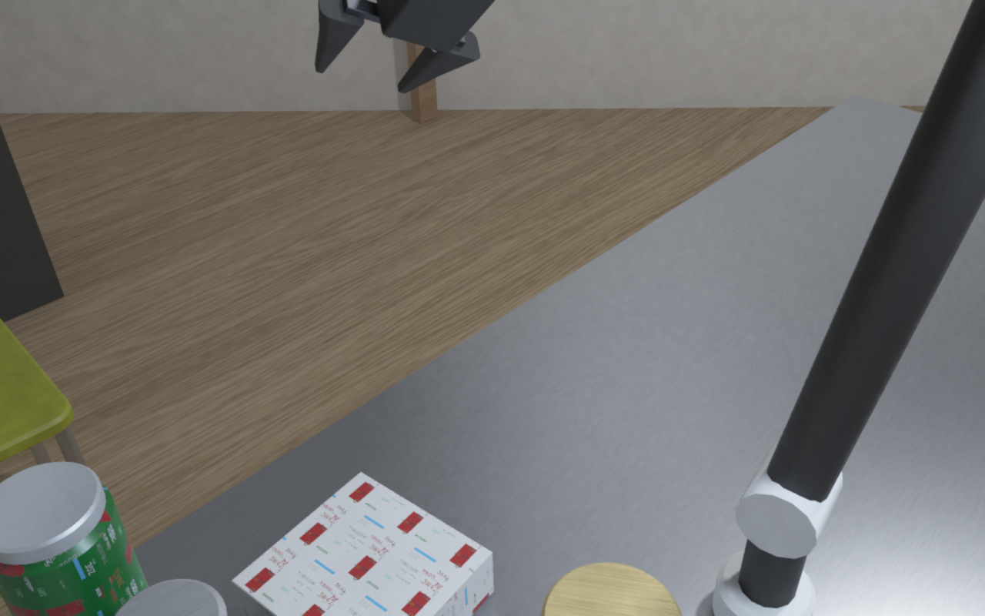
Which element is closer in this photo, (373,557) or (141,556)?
(373,557)

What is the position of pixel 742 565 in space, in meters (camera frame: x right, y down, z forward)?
(0.179, 0.185, 0.625)

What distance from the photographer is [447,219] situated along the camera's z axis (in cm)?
284.4

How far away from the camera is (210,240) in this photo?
276.3 centimetres

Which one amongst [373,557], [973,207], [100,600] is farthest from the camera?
[373,557]

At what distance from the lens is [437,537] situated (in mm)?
658

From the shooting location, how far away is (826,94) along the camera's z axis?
11.457 feet

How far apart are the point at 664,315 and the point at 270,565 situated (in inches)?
20.18

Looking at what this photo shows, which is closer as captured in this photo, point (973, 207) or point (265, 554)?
point (973, 207)

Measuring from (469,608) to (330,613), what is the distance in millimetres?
105

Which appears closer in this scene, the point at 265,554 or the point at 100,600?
the point at 100,600

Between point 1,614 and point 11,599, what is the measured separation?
1326 mm

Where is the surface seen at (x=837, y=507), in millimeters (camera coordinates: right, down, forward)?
(293, 169, 737)

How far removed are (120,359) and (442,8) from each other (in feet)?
6.638

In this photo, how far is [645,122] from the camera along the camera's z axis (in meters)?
3.430

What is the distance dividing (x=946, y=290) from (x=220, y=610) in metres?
0.848

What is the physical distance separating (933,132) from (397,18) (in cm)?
30.2

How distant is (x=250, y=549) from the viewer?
0.713m

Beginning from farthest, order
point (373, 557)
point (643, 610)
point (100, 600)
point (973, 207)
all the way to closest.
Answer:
point (373, 557) → point (100, 600) → point (643, 610) → point (973, 207)

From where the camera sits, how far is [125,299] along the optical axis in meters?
2.504

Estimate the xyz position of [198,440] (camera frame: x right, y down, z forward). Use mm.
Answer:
(-687, 310, 2028)

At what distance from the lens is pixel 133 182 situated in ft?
10.165

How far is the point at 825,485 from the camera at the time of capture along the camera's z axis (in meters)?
0.542
